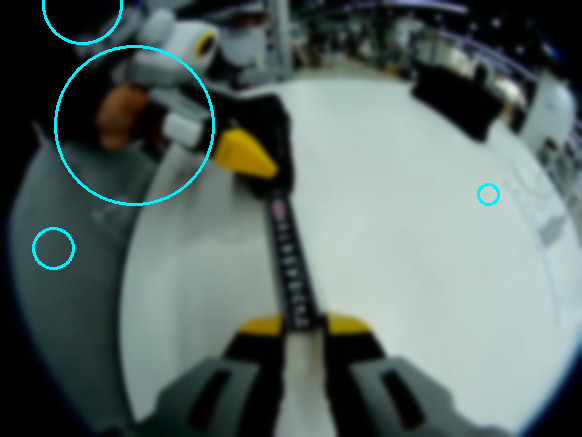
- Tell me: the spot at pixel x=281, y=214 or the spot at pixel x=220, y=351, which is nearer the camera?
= spot at pixel x=220, y=351
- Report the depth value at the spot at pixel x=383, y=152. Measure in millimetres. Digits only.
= 217
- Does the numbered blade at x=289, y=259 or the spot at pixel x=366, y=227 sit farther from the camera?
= spot at pixel x=366, y=227
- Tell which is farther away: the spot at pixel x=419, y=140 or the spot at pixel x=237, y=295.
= spot at pixel x=419, y=140
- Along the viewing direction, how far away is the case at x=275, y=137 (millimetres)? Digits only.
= 143
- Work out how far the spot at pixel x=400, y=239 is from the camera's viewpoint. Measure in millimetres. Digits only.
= 150
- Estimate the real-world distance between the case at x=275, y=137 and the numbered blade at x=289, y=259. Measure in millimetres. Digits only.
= 96
